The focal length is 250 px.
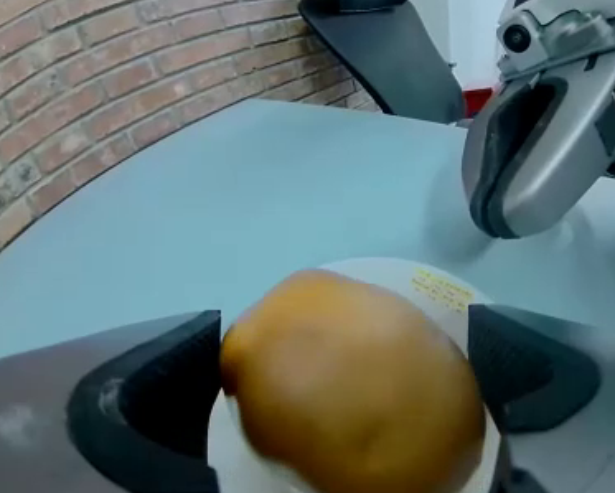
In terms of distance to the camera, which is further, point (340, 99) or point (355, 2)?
point (340, 99)

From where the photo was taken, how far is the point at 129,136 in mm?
444

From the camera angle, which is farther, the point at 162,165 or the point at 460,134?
the point at 162,165

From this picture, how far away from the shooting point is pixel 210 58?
0.459 metres

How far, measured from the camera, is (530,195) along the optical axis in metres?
0.074

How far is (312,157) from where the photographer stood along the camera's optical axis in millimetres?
279

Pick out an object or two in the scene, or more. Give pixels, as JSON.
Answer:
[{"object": "red-brick wall", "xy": [61, 48]}]

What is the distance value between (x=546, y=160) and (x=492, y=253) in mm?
88

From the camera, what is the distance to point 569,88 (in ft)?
0.204

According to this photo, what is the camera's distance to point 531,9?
0.207 feet

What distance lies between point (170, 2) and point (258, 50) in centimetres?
23.9

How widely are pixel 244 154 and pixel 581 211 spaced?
1.258ft

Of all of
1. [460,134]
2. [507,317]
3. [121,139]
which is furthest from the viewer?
[121,139]

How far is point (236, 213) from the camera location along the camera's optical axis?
0.786 ft

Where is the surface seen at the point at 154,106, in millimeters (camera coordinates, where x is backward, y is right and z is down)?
(-445, -338, -277)

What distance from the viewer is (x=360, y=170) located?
238 millimetres

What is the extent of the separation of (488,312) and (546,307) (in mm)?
65

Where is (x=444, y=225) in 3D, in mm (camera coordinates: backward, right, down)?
(-167, 101, -13)
